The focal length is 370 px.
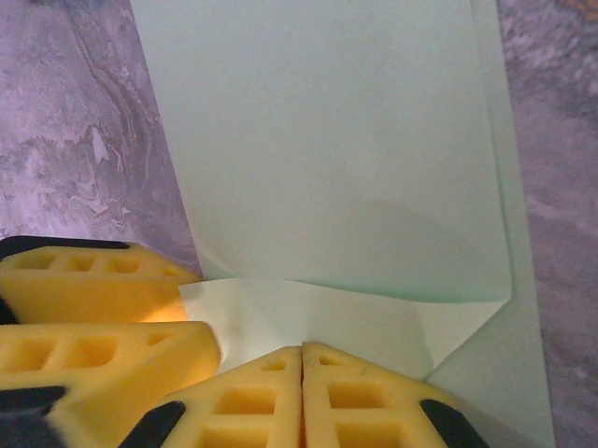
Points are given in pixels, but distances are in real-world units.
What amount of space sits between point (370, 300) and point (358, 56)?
4.7cm

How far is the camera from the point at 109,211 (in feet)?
0.631

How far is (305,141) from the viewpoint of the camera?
0.259ft

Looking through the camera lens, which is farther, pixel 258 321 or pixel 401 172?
pixel 258 321

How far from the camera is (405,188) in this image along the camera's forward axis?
65 mm

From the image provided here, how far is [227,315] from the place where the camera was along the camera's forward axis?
0.380 feet

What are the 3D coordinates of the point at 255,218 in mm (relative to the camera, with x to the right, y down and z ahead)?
(-12, -1, 98)

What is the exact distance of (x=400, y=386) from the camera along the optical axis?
68 millimetres

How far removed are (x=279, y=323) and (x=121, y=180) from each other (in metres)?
0.113

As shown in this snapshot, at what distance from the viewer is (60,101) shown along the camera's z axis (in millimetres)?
215

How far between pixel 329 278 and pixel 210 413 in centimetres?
3.7

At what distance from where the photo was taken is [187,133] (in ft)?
0.377

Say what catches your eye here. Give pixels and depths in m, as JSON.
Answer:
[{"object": "sheet", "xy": [327, 168], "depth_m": 0.076}]

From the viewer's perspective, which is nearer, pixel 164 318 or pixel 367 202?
pixel 367 202

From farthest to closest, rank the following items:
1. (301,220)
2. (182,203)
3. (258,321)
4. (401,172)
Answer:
(182,203) → (258,321) → (301,220) → (401,172)

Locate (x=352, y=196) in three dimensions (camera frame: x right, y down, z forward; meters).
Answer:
(0.010, -0.006, 0.073)

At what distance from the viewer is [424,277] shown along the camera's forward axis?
0.065 metres

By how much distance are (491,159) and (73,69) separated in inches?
8.11
